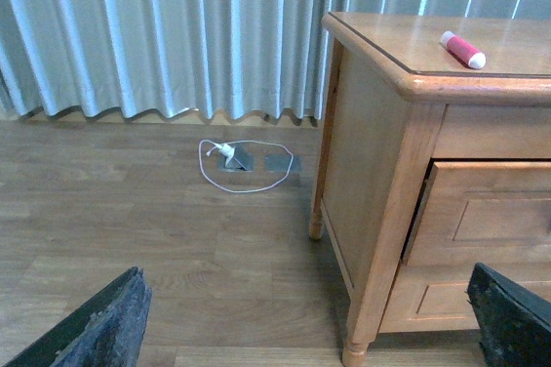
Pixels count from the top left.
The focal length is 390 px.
In the wrist cam, what up/down offset separates the end effector's pointing axis from the pink marker? -> Just 0.006 metres up.
How far in the gripper's pointing direction does the pink marker lie beyond the fingertips? -> About 0.361 metres, forward only.
Do you need to move left to be aligned with the pink marker? Answer yes or no. -> No.
